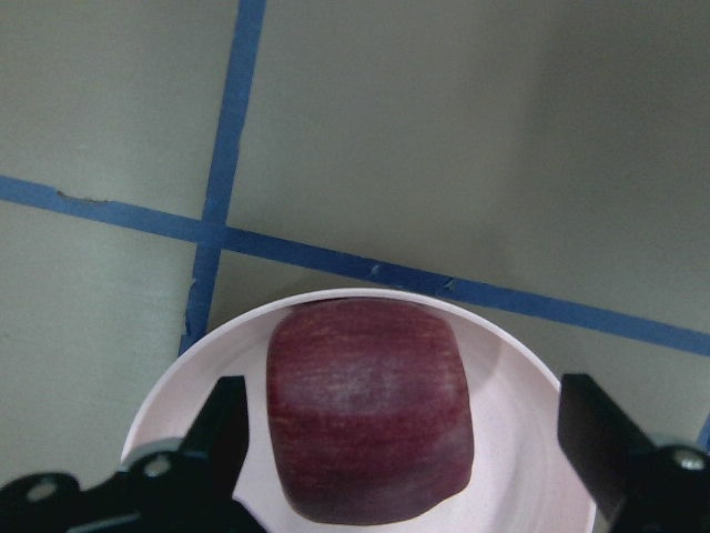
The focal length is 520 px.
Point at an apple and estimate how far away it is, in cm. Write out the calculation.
Pixel: (371, 428)
Endpoints: (268, 422), (468, 398)
Size in pixels = sqrt((468 - 268)^2 + (422 - 398)^2) = 201 px
Real size ≈ 6.1 cm
Distance from the camera = focal length * real size / size in pixels = 520 * 6.1 / 201 = 15.8 cm
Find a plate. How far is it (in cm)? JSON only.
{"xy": [526, 489], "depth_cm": 23.5}
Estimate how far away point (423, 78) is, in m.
0.20
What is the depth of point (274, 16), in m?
0.19
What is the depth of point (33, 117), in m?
0.20
